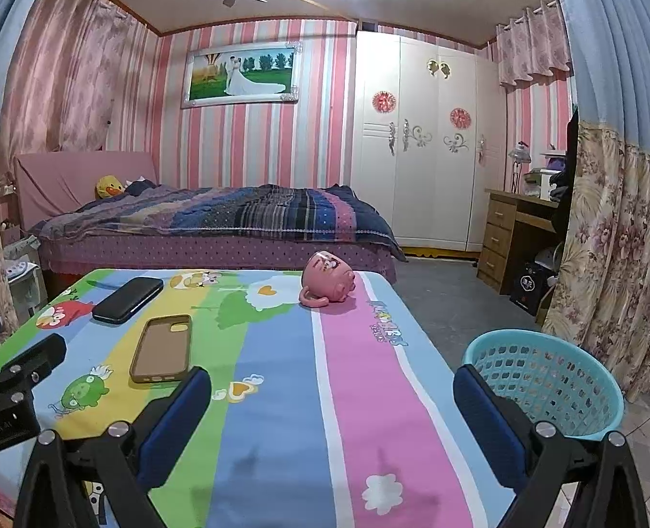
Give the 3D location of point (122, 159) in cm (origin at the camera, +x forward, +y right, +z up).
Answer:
(233.4, -201.7, 107.5)

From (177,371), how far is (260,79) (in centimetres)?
329.3

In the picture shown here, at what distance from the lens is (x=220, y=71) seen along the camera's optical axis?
267.4 centimetres

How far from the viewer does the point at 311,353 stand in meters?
0.364

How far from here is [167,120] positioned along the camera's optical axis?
2806 mm

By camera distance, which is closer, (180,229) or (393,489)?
(393,489)

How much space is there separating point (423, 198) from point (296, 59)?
80.36 inches

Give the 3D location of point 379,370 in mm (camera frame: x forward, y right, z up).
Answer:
(334, 65, -127)

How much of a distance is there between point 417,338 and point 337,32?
3.489 metres

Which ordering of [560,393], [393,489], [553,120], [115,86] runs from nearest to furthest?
[393,489]
[560,393]
[553,120]
[115,86]

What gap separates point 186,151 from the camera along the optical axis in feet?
9.656

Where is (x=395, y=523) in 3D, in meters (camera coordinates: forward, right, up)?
(0.150, 0.051, -0.189)

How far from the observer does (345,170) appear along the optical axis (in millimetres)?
3053

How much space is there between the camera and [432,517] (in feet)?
0.492

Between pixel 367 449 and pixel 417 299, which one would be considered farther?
pixel 417 299

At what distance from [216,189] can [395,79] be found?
1984 millimetres

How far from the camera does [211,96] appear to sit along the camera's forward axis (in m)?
2.761

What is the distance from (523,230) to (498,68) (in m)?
1.910

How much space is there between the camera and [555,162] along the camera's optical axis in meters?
1.580

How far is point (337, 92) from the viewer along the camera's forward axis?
2.830 metres

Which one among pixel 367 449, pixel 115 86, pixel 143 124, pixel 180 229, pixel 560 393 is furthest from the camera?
pixel 143 124

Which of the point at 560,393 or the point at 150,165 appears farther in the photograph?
the point at 150,165

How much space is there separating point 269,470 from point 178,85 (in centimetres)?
374.1
